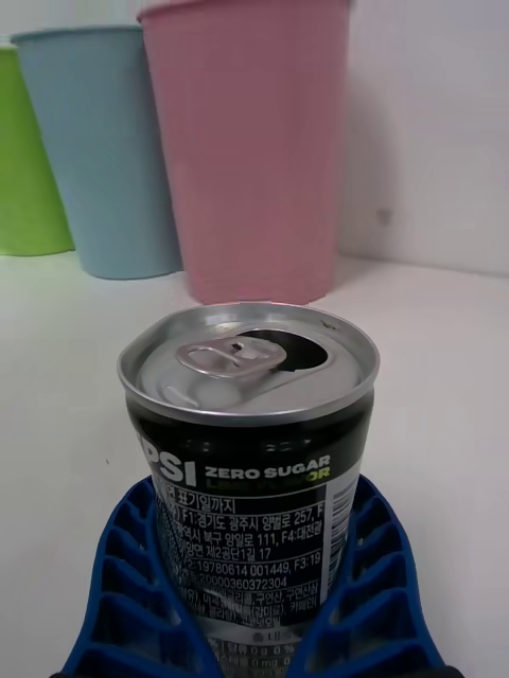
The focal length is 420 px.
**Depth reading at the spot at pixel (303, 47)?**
roughly 10.6 inches

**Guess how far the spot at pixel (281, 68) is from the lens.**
roughly 10.7 inches

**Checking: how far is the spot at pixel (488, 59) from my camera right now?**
roughly 13.3 inches

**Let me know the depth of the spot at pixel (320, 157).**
roughly 12.5 inches

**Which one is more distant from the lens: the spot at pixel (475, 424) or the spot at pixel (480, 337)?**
the spot at pixel (480, 337)

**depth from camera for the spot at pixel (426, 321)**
roughly 13.3 inches

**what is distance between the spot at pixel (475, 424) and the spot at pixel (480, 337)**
roughly 4.1 inches

